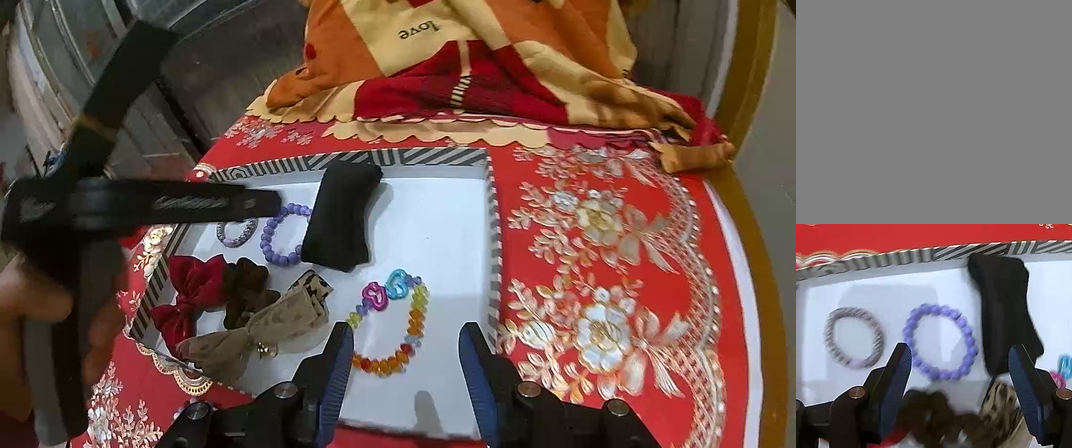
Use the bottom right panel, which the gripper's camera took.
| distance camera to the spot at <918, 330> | 20.6 cm |
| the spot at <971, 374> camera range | 19.5 cm |
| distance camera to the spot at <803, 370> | 19.9 cm |
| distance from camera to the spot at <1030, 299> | 21.0 cm |
